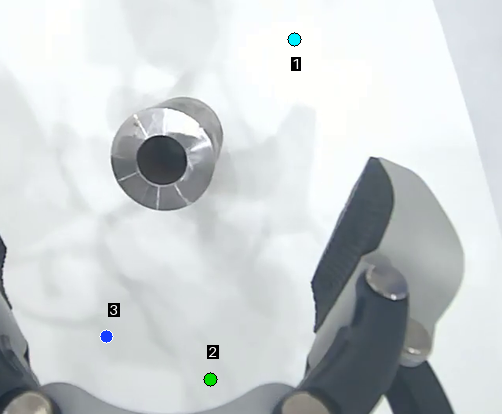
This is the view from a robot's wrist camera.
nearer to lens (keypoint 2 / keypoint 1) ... keypoint 1
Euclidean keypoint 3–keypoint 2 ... 6.3 cm
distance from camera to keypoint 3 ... 21.6 cm
